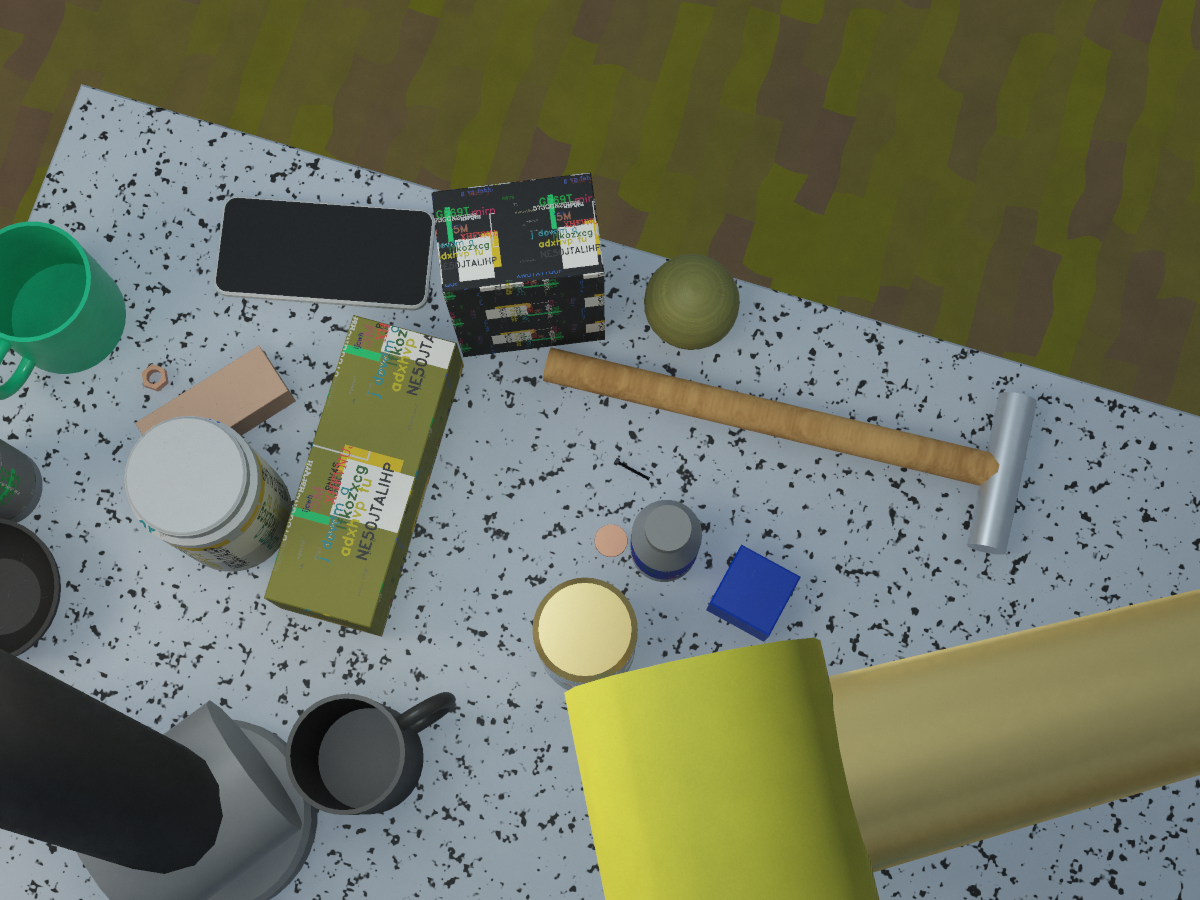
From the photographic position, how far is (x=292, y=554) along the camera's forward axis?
118.7 centimetres

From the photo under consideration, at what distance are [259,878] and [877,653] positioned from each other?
44.2 centimetres

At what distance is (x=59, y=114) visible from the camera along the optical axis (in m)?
2.091

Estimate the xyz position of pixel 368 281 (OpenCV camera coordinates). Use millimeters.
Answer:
(-165, -120, 1282)

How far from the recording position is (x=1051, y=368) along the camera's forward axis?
2.026 meters

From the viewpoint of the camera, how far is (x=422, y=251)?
128.7cm

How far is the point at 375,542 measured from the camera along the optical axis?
118.8 centimetres

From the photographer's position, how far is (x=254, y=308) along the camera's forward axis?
4.224 ft

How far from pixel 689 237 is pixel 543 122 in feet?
0.718

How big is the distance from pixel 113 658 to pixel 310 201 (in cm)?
35.2

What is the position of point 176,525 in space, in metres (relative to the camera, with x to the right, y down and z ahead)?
(-0.260, 0.046, 1.103)

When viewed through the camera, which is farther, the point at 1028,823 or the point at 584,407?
the point at 584,407

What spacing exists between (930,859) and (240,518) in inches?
20.16

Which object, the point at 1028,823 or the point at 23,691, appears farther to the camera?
the point at 23,691

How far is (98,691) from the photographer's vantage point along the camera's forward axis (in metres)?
1.235

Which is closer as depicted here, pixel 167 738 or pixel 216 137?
pixel 167 738

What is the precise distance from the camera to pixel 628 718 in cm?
60.4
